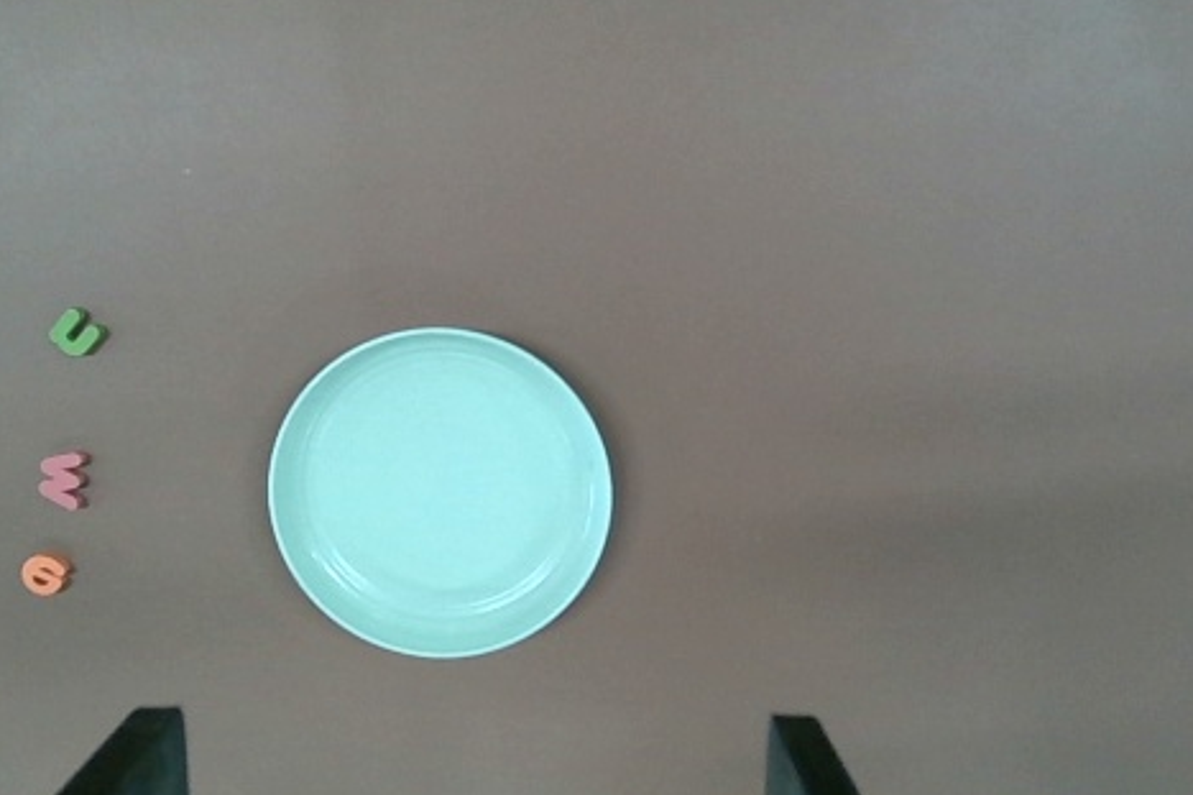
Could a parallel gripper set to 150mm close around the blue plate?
no

